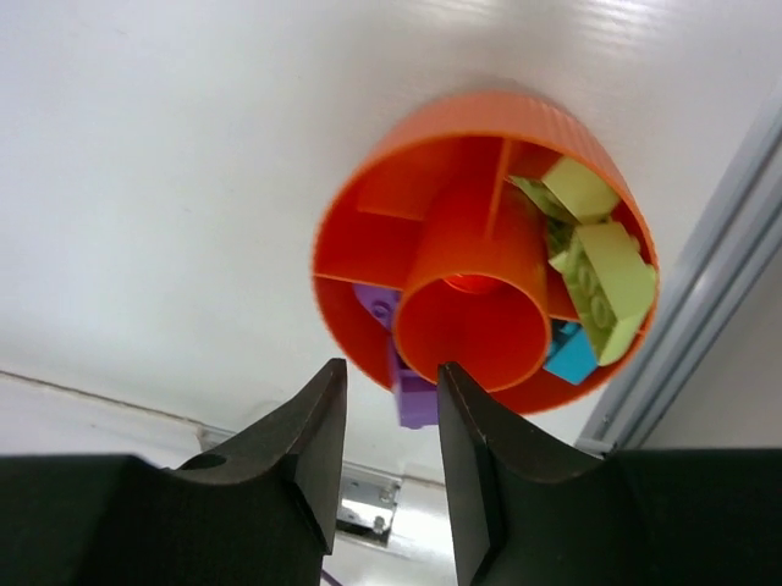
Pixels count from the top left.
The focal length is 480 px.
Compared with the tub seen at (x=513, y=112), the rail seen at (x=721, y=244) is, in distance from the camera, farther.
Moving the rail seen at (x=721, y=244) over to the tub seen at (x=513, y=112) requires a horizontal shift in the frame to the left.
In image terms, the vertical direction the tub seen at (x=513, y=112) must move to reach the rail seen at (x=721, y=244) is down.
